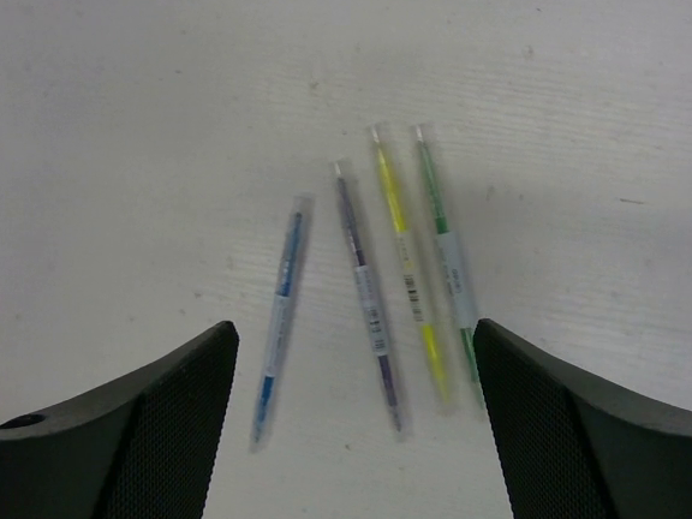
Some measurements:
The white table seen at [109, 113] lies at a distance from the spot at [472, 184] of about two hundred two millimetres.
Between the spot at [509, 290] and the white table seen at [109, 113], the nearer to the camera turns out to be the spot at [509, 290].
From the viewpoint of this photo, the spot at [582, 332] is two hundred twenty-six millimetres away.
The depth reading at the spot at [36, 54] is two hundred seventy-one millimetres.
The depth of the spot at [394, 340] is two hundred fifty millimetres.
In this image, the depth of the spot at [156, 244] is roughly two hundred seventy-five millimetres.
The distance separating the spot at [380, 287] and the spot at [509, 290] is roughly sixty-five millimetres.
